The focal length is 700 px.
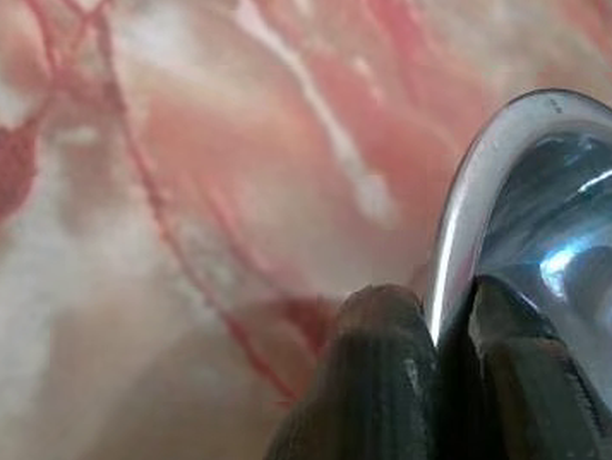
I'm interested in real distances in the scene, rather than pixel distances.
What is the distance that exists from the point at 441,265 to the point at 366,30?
14.9 cm

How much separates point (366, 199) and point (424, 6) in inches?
4.29

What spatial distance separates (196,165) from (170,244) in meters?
0.02

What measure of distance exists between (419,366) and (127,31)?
0.12 metres

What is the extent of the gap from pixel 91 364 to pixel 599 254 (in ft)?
0.39

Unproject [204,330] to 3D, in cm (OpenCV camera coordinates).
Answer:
(-2.0, 2.0, 13.9)

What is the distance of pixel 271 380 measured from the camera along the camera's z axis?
0.469 ft

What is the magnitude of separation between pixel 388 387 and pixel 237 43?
0.14m

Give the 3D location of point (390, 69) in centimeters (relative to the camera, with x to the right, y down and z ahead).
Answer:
(2.7, -5.1, 22.4)

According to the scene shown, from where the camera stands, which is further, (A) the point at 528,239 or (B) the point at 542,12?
(B) the point at 542,12

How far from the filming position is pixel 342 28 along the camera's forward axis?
0.713ft

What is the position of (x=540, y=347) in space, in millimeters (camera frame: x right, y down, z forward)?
(24, 12, 70)

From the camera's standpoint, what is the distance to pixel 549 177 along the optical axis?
14.6 centimetres

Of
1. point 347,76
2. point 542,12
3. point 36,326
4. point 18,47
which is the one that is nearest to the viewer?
point 36,326

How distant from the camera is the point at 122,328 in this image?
12.8 cm

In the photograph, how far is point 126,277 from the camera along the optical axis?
134 mm

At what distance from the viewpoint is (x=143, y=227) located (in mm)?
142

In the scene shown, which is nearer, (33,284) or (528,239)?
(33,284)

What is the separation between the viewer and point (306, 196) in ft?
0.57

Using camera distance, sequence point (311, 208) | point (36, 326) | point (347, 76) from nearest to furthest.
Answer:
1. point (36, 326)
2. point (311, 208)
3. point (347, 76)

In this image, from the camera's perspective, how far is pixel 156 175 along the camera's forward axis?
150mm

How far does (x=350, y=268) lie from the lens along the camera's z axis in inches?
6.72

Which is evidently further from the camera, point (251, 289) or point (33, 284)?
point (251, 289)
